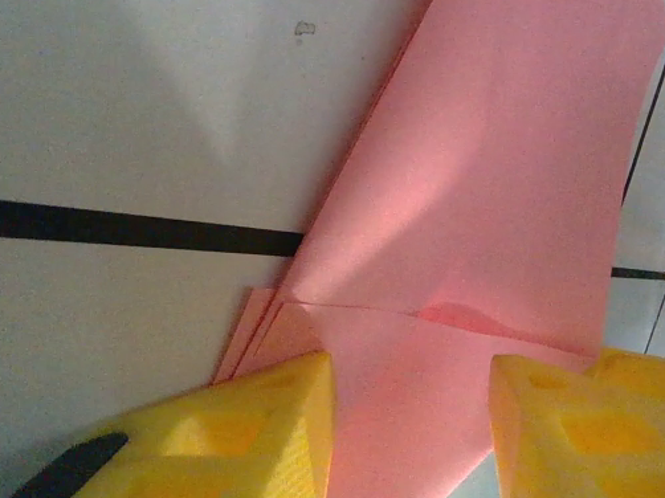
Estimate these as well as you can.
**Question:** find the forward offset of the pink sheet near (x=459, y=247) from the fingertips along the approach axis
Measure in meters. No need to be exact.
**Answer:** 0.03

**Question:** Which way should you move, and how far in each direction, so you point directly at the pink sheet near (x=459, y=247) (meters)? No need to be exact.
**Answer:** right 0.01, then up 0.01

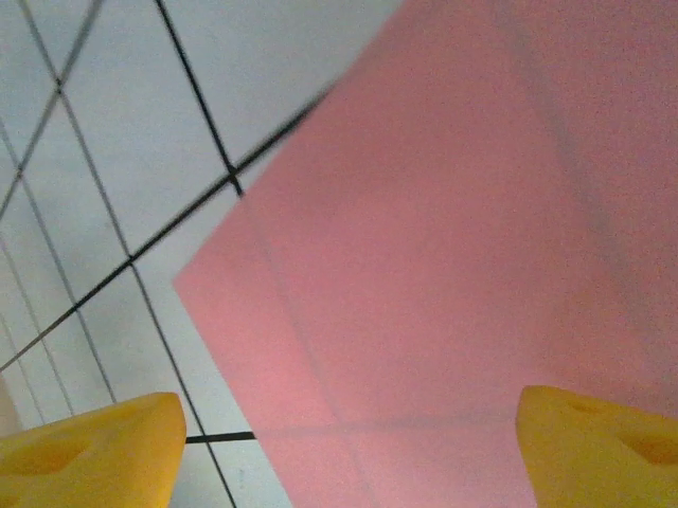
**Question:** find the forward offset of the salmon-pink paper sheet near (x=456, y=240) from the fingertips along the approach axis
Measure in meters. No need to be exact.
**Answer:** 0.03

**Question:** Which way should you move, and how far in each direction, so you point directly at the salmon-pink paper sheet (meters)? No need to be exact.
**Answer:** right 0.03, then up 0.03

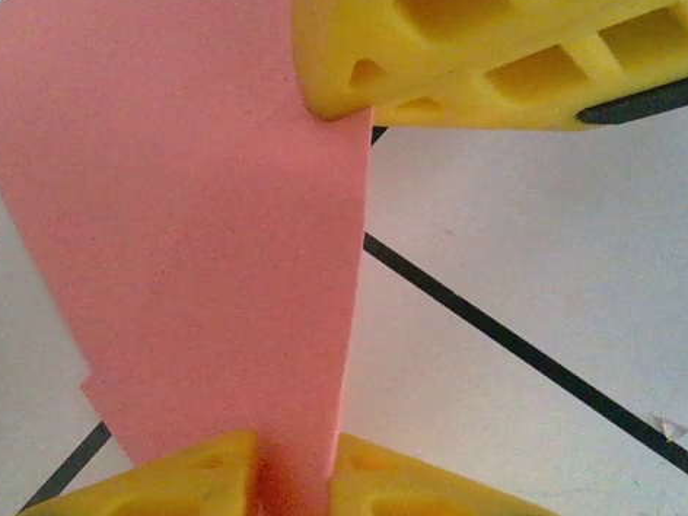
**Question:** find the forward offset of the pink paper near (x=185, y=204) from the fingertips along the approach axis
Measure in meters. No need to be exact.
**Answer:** 0.05

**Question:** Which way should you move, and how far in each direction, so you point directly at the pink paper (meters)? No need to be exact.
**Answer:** left 0.02, then up 0.02

